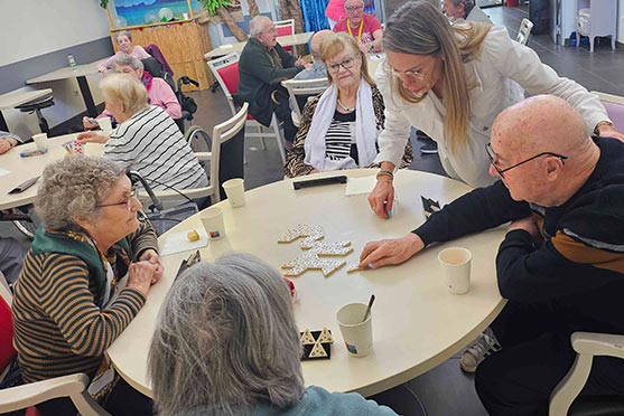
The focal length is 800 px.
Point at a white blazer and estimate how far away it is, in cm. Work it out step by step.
Pixel: (483, 106)
Opposite edges: (378, 140), (570, 79)
Span in pixels = √((570 - 378)² + (140 - 79)²) = 201 px
True span ≈ 50.1 cm
Depth = focal length · true span / span in pixels = 800 · 50.1 / 201 = 199.4 cm
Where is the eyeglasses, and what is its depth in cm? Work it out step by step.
Pixel: (517, 164)
Opposite edges: (490, 160), (567, 158)
Span in pixels = √((567 - 490)² + (160 - 158)²) = 77 px
True span ≈ 15.3 cm
Depth = focal length · true span / span in pixels = 800 · 15.3 / 77 = 159.0 cm
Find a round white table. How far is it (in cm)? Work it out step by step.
Pixel: (397, 291)
Opposite edges: (158, 284), (494, 281)
Span in pixels = √((494 - 158)² + (284 - 281)²) = 336 px
True span ≈ 70.3 cm
Depth = focal length · true span / span in pixels = 800 · 70.3 / 336 = 167.4 cm
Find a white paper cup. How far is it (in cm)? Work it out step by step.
Pixel: (356, 329)
Opposite edges: (350, 303), (362, 356)
Span in pixels = √((362 - 350)² + (356 - 303)²) = 54 px
True span ≈ 10.0 cm
Depth = focal length · true span / span in pixels = 800 · 10.0 / 54 = 148.1 cm
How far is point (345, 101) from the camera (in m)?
2.781
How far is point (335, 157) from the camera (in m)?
2.786
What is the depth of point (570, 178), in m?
1.508
